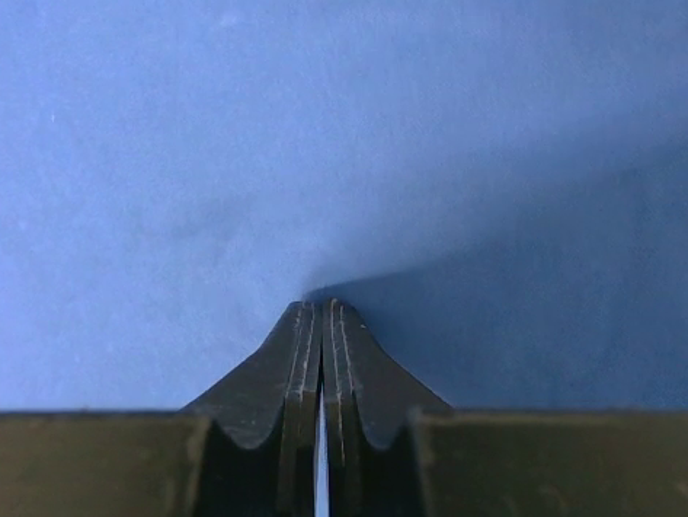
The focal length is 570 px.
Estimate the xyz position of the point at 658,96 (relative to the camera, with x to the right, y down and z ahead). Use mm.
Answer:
(56, -29, 103)

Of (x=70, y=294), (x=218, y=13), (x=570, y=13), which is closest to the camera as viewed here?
(x=570, y=13)

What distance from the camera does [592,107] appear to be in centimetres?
10.7

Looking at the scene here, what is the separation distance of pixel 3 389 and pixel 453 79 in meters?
0.189

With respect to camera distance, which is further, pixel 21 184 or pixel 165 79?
pixel 21 184

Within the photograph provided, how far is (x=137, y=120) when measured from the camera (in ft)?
0.474

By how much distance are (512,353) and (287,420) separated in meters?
0.069

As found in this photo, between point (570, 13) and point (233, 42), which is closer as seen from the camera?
point (570, 13)

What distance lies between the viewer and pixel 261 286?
0.148 m

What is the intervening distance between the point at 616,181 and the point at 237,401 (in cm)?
8.1

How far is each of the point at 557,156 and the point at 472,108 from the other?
0.063 feet

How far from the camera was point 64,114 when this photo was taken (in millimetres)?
152

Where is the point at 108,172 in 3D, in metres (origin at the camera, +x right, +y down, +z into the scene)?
(-0.065, -0.024, 0.153)

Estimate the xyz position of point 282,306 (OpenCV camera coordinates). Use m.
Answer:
(-0.016, 0.012, 0.148)

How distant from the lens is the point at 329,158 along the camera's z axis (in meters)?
0.129

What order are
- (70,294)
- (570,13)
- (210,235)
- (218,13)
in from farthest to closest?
(70,294) → (210,235) → (218,13) → (570,13)

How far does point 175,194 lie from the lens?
0.486 feet

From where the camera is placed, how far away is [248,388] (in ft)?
0.288

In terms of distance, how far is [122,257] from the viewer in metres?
0.162

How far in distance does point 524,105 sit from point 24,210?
14.6 centimetres

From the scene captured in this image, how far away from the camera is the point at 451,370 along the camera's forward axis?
136mm

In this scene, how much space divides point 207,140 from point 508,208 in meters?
0.073
